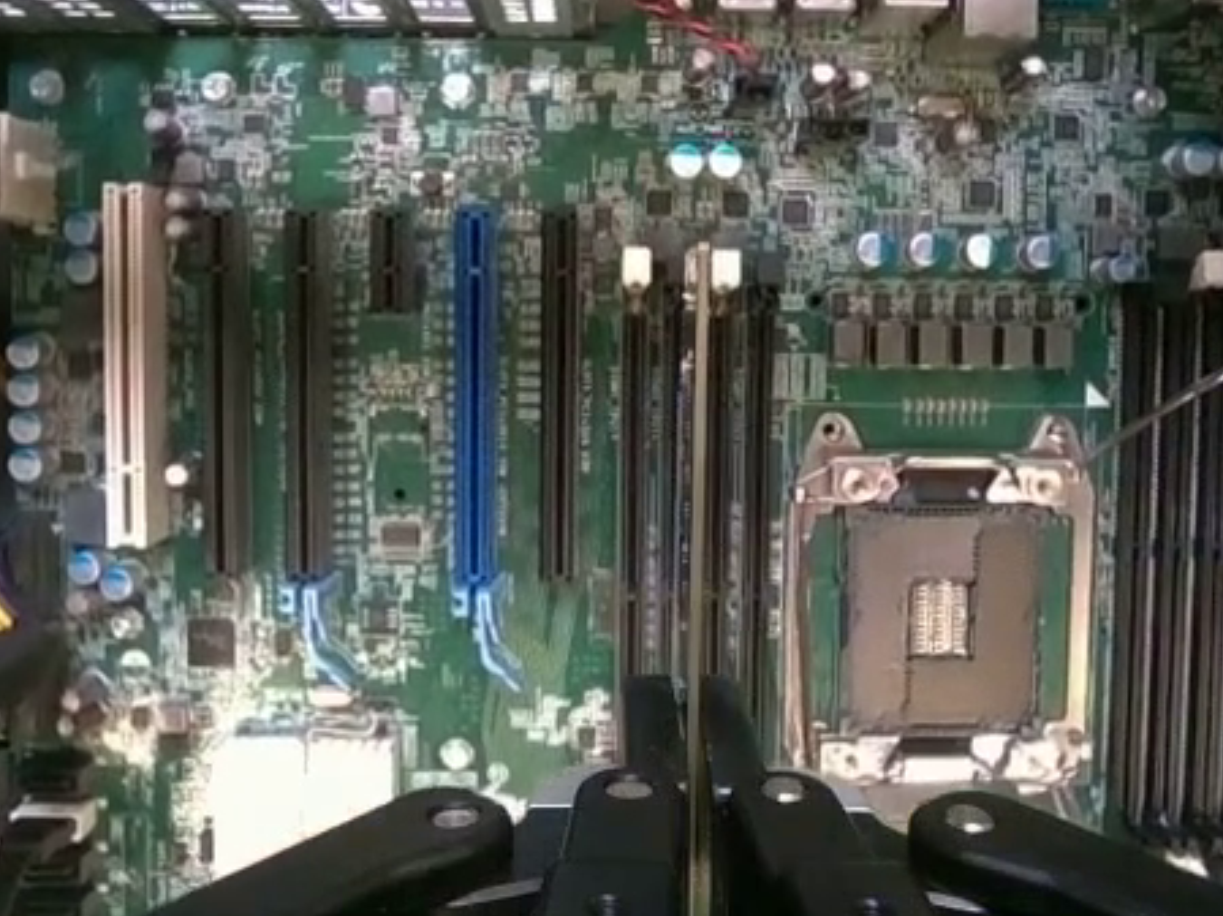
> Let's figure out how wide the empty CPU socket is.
4.8 centimeters
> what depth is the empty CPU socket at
26.7 centimeters
